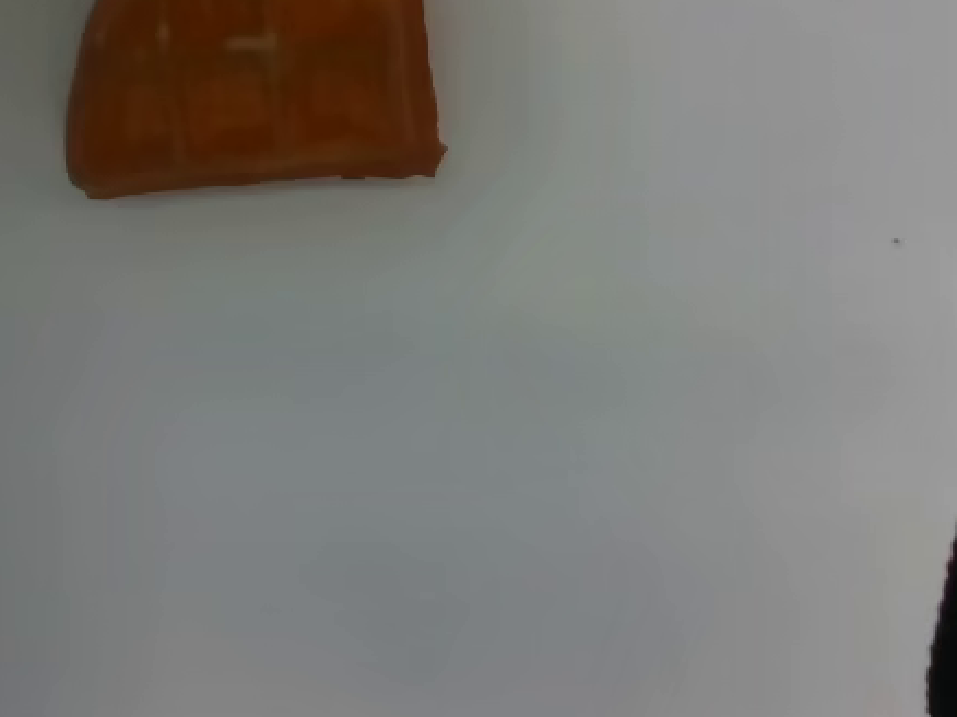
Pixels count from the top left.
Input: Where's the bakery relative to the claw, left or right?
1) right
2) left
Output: 2) left
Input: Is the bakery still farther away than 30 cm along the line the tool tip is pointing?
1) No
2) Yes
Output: 1) No
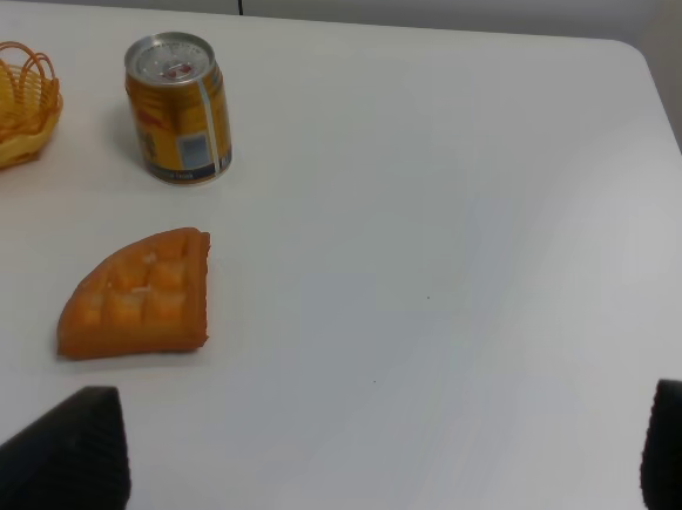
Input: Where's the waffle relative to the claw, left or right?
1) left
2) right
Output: 1) left
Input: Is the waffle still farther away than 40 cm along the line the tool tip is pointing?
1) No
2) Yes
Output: 1) No
